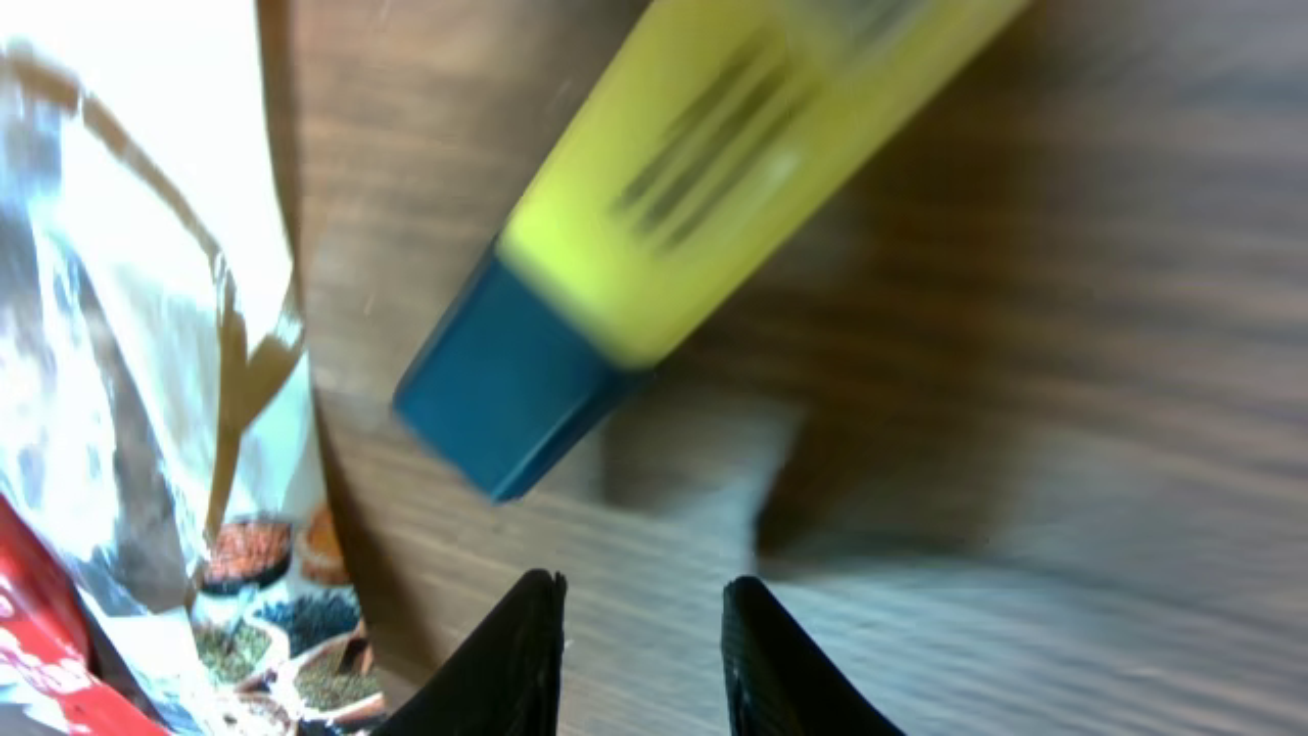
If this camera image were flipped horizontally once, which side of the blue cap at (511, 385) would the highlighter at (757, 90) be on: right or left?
Left.
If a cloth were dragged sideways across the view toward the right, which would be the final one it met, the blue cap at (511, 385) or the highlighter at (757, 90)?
The highlighter.
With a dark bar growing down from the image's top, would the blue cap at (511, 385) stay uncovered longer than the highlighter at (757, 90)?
Yes.
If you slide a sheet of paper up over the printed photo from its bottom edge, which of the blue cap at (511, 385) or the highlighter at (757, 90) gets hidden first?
The blue cap.
